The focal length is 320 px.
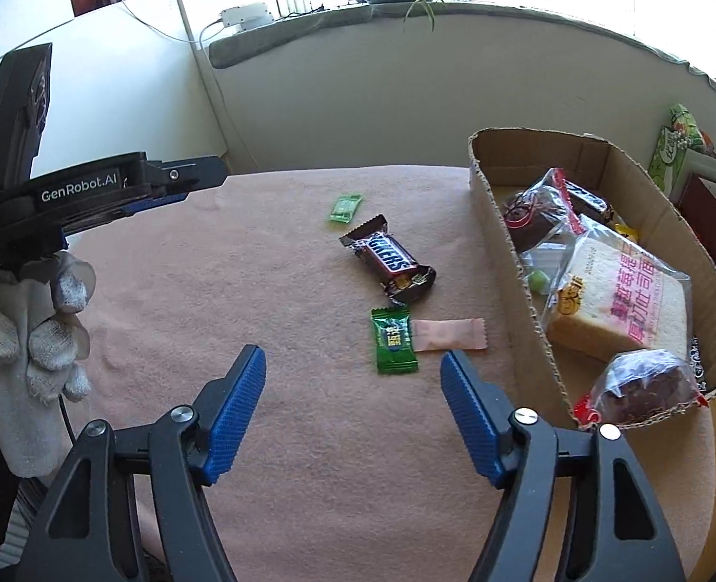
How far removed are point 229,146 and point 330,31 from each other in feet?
1.430

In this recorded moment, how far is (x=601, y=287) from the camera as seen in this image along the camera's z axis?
14.5cm

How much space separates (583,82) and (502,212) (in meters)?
0.550

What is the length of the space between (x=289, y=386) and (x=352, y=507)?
0.087 m

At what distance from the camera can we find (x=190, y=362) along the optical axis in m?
0.212

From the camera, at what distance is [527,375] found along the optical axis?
14.2cm

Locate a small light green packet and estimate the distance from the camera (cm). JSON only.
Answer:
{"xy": [346, 207], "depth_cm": 29.6}

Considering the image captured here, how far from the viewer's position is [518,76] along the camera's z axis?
48.5 centimetres

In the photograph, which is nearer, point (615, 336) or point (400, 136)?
point (615, 336)

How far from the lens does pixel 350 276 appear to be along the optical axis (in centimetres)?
24.4

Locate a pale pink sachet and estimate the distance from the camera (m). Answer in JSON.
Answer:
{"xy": [449, 335], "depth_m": 0.194}

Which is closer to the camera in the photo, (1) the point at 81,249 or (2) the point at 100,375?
(2) the point at 100,375

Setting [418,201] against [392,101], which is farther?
[392,101]

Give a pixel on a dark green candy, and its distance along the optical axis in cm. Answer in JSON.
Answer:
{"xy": [393, 341], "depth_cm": 19.6}

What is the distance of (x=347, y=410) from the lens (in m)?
0.176

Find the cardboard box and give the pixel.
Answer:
(497, 250)

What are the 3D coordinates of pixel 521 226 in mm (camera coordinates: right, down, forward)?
(114, -43, 196)

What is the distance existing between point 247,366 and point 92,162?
4.00 inches

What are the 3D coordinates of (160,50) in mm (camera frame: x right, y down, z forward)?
(-452, -541, 455)

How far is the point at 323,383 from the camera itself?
0.626 ft

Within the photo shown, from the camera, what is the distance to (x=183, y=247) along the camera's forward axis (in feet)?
1.008
